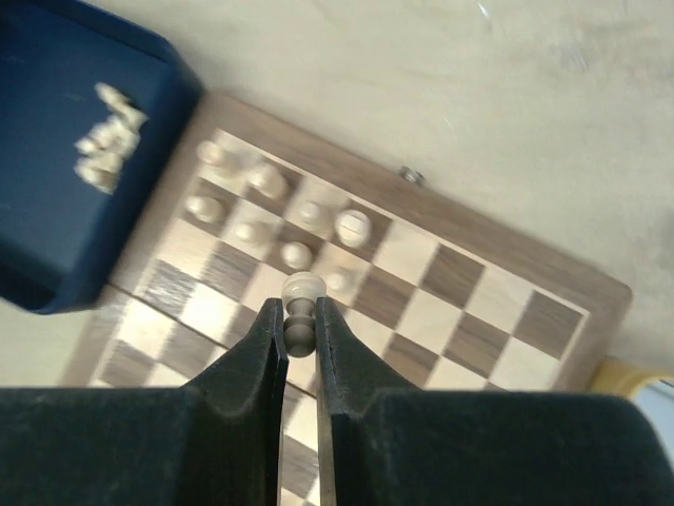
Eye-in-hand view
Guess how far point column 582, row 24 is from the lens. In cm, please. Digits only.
31.0
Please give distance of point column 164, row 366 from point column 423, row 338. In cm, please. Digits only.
16.2
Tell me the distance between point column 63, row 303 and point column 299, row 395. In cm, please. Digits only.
22.5
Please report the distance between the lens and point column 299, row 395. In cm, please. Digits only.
9.8
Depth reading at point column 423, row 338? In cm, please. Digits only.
27.8
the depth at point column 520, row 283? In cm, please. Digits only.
27.8
